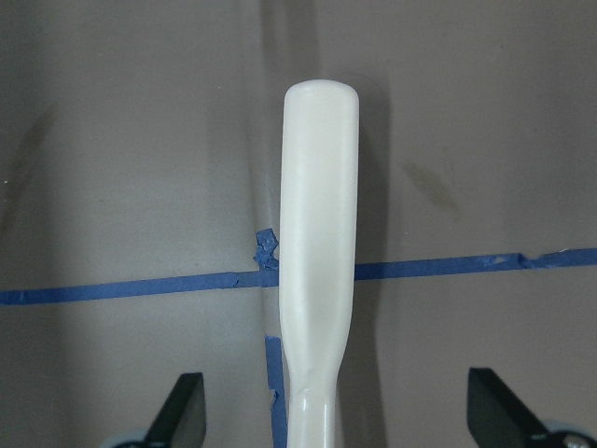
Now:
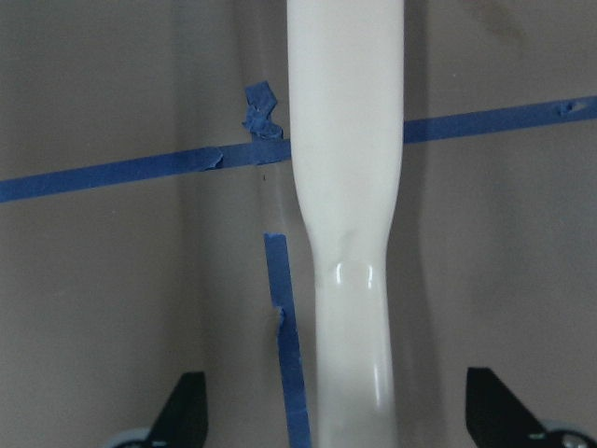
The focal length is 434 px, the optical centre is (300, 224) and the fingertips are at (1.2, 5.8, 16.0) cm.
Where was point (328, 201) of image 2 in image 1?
[302, 343]
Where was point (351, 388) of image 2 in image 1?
out of view
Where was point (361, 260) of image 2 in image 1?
[318, 390]
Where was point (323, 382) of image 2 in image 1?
out of view
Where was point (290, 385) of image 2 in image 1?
[279, 445]
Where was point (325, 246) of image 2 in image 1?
[296, 376]
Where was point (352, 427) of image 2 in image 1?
out of view
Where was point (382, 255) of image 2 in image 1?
[334, 385]
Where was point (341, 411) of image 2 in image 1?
out of view
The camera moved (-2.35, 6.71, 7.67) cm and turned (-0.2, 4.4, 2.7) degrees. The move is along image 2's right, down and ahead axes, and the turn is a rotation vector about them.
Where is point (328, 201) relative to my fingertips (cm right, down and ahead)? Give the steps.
In image 1: (302, 343)
Lens distortion: small
Without the rotation = (302, 343) rotated by (0.2, -4.4, -2.7) degrees = (274, 342)
Disparity in y = 342 - 201 = 141 px
Pixels from centre = 342 - 224 = 118 px
Depth = (focal length · move down - pixels from centre · move ahead) / disparity = (434 · 6.71 - 118 · 7.67) / 141 = (2912.14 - 905.06) / 141 = 2007.08 / 141 = 14.2 cm
Right of the camera = (x - centre x) · depth / focal length = (328 - 300) · 14.2 / 434 = 0.9 cm
Down from the camera = (y - centre y) · depth / focal length = (201 - 224) · 14.2 / 434 = -0.8 cm
Offset = (right, down, depth) - fingertips = (0.9, -0.8, 14.2) - (1.2, 5.8, 16.0) = (-0.3, -6.6, -1.8) cm
Would closing now pinch that exact spot? no
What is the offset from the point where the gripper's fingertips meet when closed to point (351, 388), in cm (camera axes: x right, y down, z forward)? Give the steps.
In image 1: out of view, so can't triangulate
Depth ≈ 14.8 cm
Right of the camera = (x - centre x) · depth / focal length = (351 - 300) · 14.8 / 434 = 1.7 cm
Down from the camera = (y - centre y) · depth / focal length = (388 - 224) · 14.8 / 434 = 5.6 cm
Offset = (right, down, depth) - fingertips = (1.7, 5.6, 14.8) - (1.2, 5.8, 16.0) = (0.5, -0.2, -1.2) cm
Would closing now pinch that exact spot? yes
